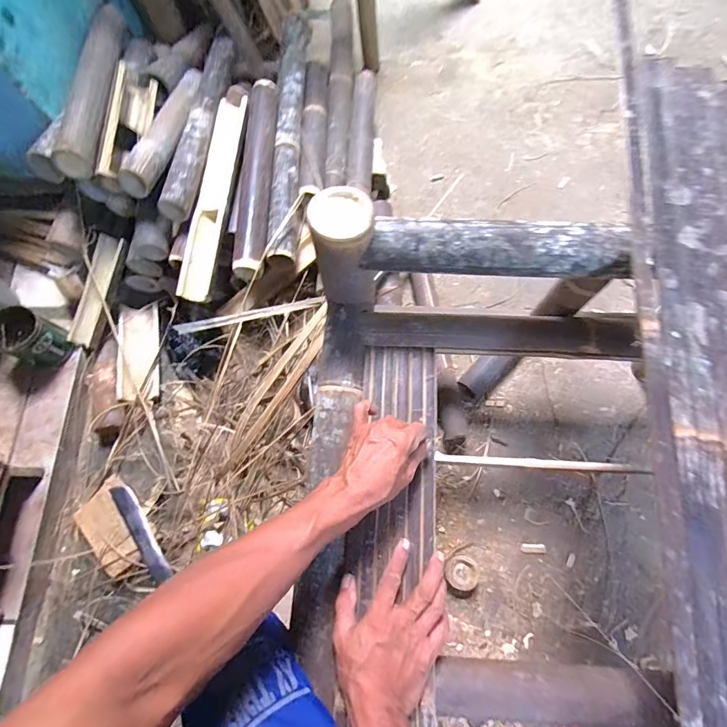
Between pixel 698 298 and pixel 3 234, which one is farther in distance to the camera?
pixel 3 234

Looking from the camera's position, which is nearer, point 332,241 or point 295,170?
point 332,241

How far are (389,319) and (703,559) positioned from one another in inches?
17.32

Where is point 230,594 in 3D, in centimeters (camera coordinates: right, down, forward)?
(-11.2, 19.6, 33.3)

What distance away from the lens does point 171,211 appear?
0.787 m

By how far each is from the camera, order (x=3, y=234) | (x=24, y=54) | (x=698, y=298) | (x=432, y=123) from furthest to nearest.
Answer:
(x=432, y=123) > (x=3, y=234) > (x=24, y=54) > (x=698, y=298)

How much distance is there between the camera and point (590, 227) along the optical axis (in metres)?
0.461

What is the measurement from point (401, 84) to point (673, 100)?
857mm

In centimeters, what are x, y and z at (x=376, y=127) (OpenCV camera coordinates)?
(3.8, -65.8, 110.1)

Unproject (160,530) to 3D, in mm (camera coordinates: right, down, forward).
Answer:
(-397, 326, 770)

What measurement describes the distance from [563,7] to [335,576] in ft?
5.331

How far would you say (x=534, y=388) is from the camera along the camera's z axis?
88.2 cm

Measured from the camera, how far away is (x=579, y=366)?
896 mm

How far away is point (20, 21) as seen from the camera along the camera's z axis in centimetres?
70.9

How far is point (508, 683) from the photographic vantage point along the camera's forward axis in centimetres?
44.9

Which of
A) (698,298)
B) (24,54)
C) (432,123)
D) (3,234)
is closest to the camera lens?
(698,298)

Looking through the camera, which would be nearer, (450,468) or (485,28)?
(450,468)

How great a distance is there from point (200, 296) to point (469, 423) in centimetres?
61.4

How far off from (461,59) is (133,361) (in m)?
1.234

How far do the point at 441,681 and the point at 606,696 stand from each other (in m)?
0.183

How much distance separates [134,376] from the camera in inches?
34.02

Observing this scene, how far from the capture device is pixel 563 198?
3.354 ft

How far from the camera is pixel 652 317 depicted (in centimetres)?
43.2
